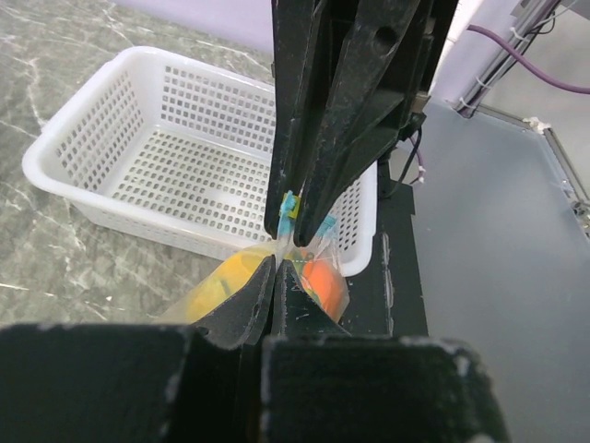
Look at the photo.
In terms of distance to the camera, between the spot at pixel (144,101) and the spot at pixel (85,39) the larger belongs to the spot at pixel (85,39).
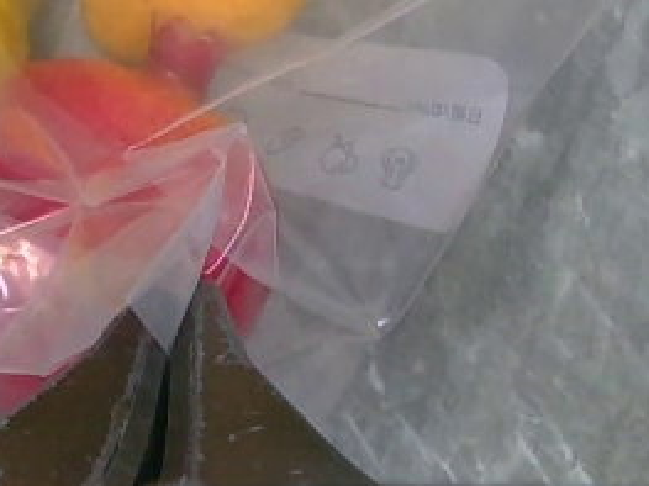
In terms of distance to the camera, between the spot at pixel (257,474) and the spot at pixel (465,255) the larger belongs to the spot at pixel (465,255).
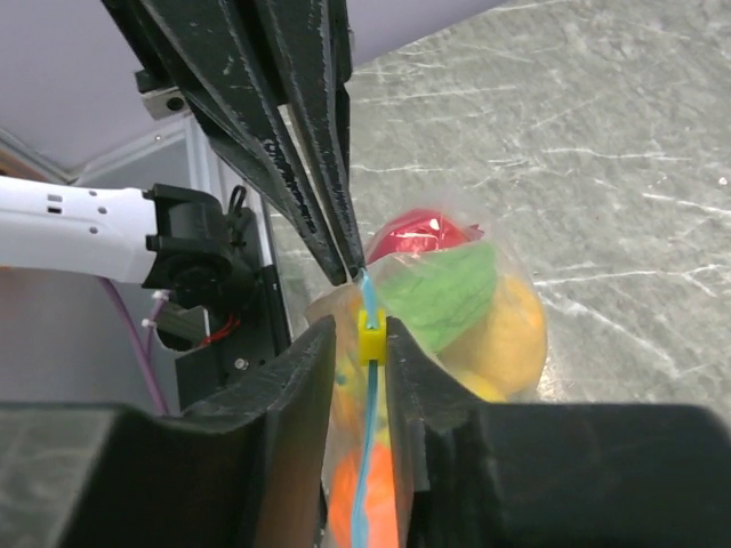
In terms of distance to the camera, between the spot at pixel (209,357) and the spot at pixel (305,112) the larger belongs to the spot at pixel (209,357).
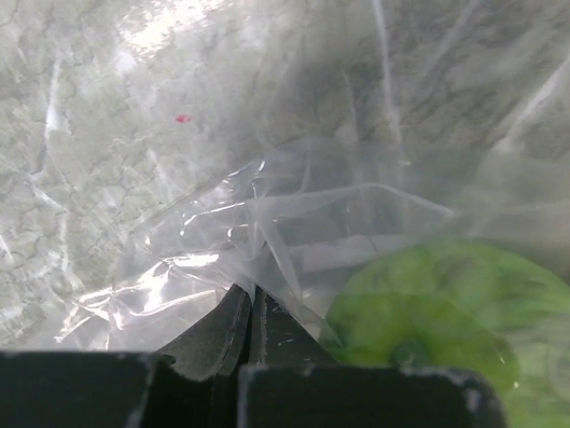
In terms of distance to the camera, between the spot at pixel (214,10) and the spot at pixel (171,245) the larger belongs to the spot at pixel (171,245).
